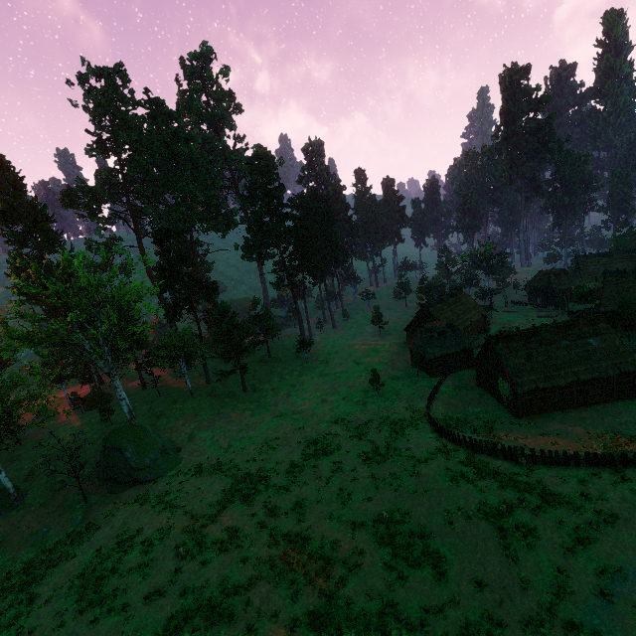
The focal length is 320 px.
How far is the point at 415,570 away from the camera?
18.7 meters

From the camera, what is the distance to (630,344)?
42.6 meters

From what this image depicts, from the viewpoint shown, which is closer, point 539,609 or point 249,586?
point 539,609

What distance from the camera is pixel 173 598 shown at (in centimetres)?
1969

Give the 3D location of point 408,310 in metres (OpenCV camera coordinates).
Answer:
(22.11, -1.81, 77.31)

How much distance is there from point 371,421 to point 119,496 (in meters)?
26.5

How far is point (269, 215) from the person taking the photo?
57.0 metres

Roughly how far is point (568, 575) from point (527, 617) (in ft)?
9.80

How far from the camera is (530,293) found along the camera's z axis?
6275cm

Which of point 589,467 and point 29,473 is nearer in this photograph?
point 589,467

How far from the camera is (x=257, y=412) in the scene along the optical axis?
4312 centimetres

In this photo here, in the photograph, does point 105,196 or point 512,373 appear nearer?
point 512,373

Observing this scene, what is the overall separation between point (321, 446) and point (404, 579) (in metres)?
15.7

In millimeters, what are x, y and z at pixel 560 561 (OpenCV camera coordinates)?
(12631, 12683, 16531)

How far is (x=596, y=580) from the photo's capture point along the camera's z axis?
1546 centimetres

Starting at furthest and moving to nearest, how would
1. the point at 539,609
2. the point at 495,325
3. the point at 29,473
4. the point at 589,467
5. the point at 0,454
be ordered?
the point at 495,325 > the point at 0,454 > the point at 29,473 > the point at 589,467 > the point at 539,609

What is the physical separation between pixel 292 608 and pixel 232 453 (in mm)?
18771

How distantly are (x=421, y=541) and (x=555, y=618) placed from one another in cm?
706

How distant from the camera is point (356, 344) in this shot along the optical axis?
61.3 meters

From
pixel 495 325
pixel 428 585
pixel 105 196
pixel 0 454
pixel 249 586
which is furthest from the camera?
pixel 495 325

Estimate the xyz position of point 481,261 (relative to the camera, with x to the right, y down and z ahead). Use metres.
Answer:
(37.85, -13.00, 73.62)

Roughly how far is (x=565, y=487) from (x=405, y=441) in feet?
41.0

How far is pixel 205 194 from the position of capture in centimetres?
5969
